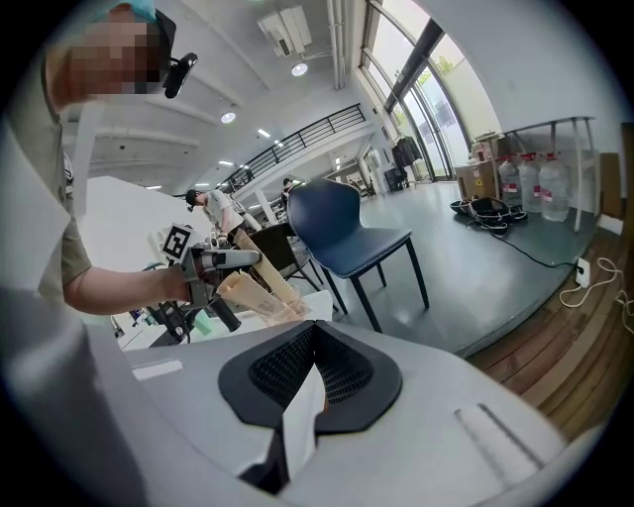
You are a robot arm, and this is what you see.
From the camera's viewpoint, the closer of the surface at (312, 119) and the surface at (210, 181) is the surface at (312, 119).
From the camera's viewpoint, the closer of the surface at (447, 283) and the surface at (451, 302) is the surface at (451, 302).
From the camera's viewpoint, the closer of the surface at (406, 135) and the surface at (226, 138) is the surface at (406, 135).
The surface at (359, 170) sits 22.6 feet from the camera.
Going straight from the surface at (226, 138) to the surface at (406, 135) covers 22.9 feet.
